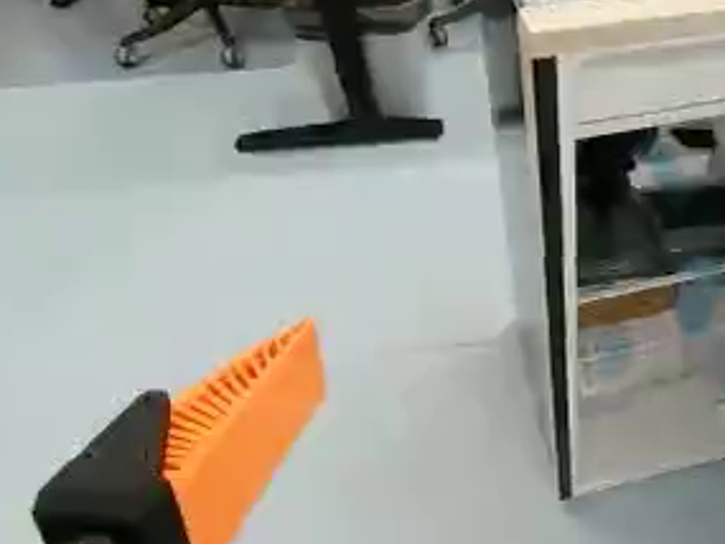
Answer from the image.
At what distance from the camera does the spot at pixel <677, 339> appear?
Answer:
0.88m
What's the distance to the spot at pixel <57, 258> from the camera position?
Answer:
1.64m
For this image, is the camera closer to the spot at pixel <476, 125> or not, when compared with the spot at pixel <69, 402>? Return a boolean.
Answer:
False
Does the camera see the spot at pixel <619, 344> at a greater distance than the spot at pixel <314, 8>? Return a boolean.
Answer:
False
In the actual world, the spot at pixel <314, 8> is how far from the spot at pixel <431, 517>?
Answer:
1.16m
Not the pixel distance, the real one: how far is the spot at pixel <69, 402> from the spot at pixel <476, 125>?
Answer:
1.08m
